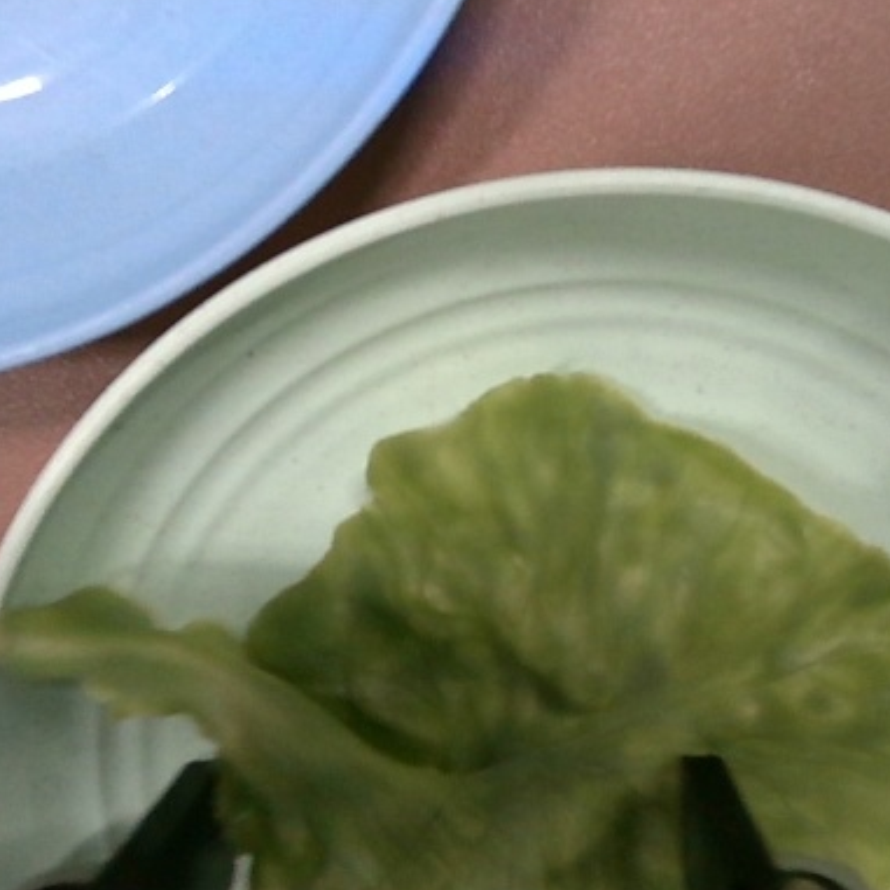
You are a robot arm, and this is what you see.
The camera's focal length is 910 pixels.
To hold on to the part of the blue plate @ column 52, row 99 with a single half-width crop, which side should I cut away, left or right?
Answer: Right
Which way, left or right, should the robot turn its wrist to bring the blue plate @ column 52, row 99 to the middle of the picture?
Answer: Left
